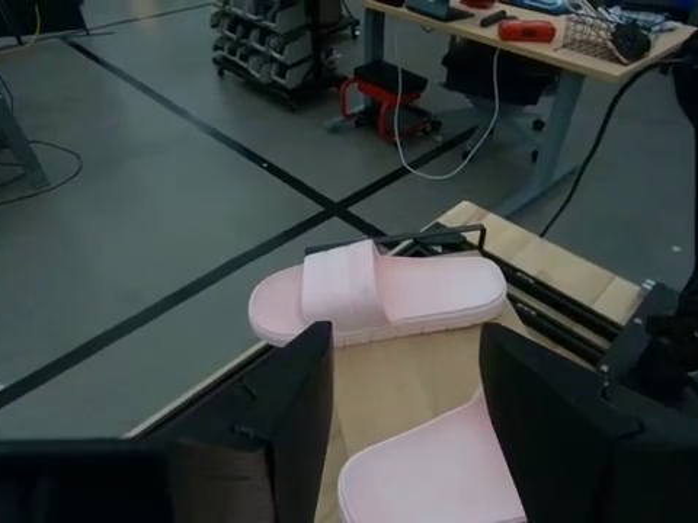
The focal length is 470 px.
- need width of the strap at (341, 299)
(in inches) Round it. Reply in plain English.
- Looks like 3 inches.
